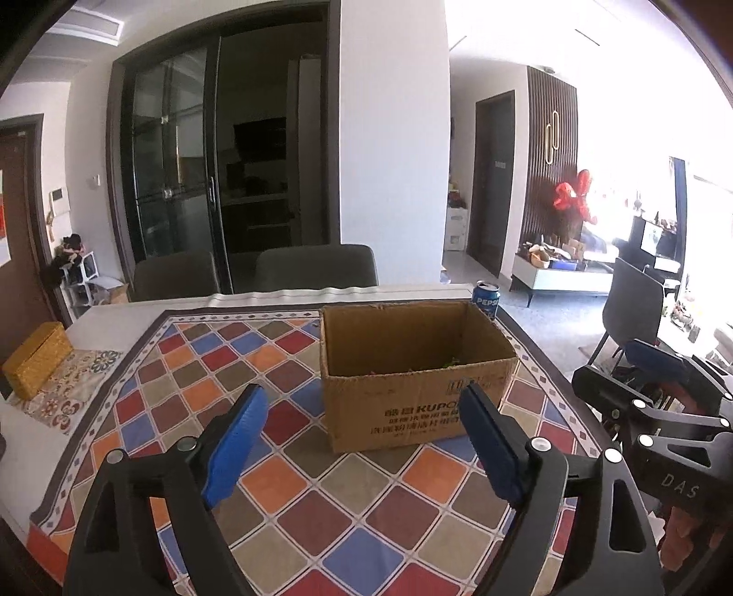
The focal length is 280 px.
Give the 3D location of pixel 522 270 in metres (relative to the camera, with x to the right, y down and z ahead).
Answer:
(1.474, -0.382, 2.282)

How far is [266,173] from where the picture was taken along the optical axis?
3.014 m

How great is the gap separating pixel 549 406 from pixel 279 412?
18.22 inches

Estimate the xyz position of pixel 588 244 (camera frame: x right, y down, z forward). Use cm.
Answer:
(243.4, -72.8, 225.0)

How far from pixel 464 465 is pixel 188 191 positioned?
6.096 feet

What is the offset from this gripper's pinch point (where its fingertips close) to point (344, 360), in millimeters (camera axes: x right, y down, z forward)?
(-29, 42, 311)

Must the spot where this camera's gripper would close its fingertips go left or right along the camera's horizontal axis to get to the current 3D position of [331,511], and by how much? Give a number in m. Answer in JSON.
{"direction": "left", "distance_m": 0.037}

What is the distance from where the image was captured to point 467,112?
2.838 m

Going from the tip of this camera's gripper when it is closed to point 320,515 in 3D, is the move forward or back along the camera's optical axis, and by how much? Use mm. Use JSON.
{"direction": "forward", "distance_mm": 137}

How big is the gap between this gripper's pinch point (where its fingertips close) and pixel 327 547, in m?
0.250

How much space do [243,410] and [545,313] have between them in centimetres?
264.7

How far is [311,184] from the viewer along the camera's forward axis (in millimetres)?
1499

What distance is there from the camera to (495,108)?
7.694ft

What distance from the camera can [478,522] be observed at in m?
0.246

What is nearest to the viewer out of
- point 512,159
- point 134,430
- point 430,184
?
point 134,430

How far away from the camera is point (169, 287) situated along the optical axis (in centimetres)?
83.2

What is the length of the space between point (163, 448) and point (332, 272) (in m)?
0.652

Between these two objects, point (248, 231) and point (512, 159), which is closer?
point (512, 159)

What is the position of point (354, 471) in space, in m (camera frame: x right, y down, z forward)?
(-0.011, 0.207, 0.326)

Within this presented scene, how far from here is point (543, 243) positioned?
7.088ft

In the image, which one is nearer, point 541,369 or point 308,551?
point 308,551

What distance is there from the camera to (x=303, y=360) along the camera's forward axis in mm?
530

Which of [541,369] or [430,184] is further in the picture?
[430,184]

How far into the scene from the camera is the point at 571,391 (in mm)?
420

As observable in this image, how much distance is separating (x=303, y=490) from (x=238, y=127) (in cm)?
370.7

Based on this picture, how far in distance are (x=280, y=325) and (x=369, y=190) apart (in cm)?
102.3

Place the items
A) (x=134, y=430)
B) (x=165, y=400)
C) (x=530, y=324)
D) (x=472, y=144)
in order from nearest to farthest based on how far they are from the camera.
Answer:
1. (x=134, y=430)
2. (x=165, y=400)
3. (x=530, y=324)
4. (x=472, y=144)
